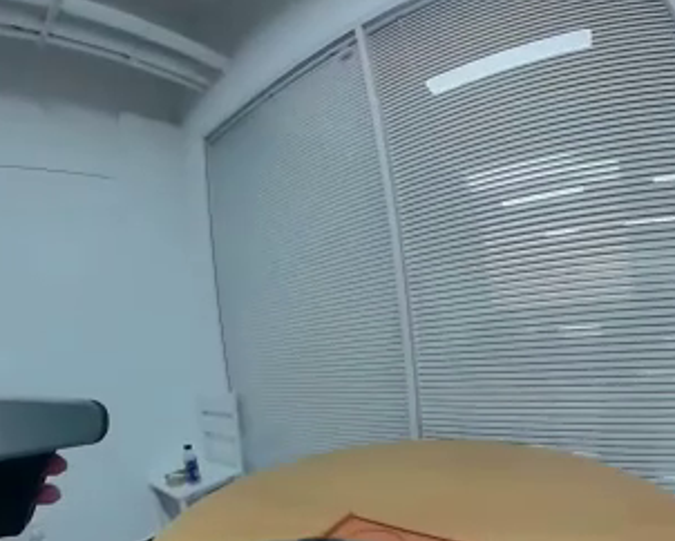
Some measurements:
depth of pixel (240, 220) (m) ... 1.77
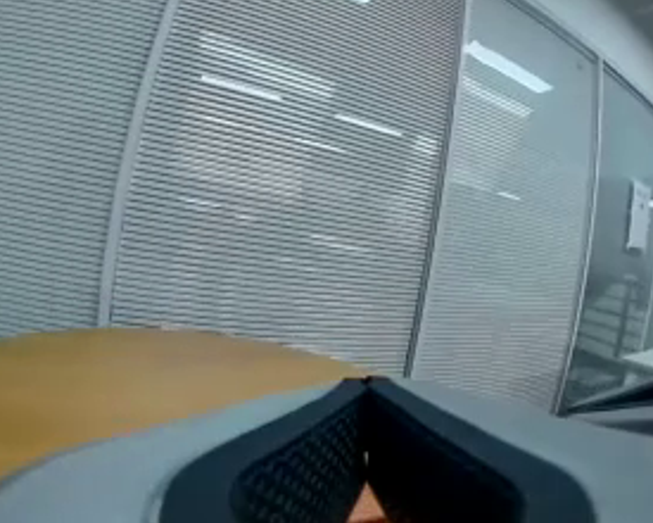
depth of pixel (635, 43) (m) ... 1.77
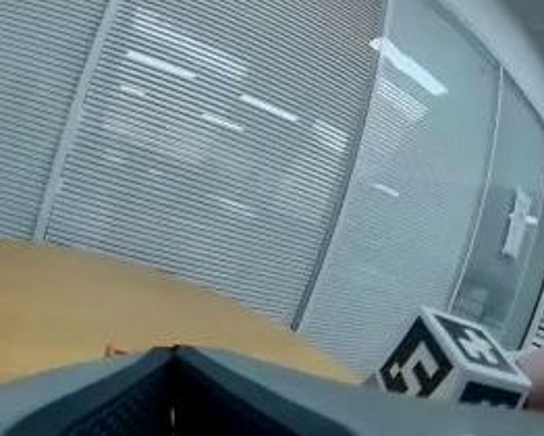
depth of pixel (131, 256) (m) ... 0.99
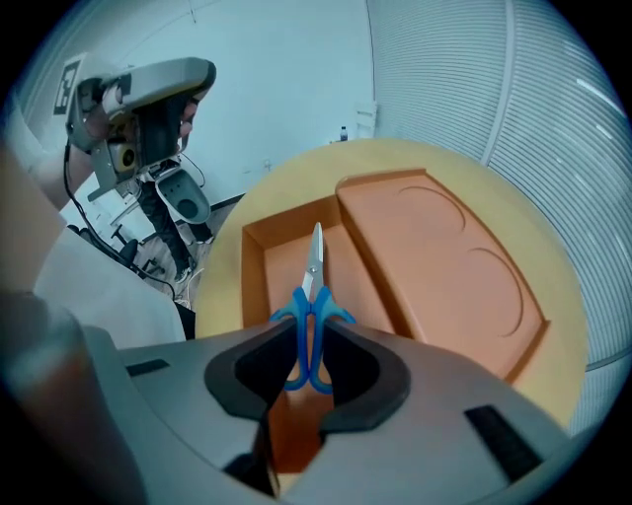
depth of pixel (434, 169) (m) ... 0.34
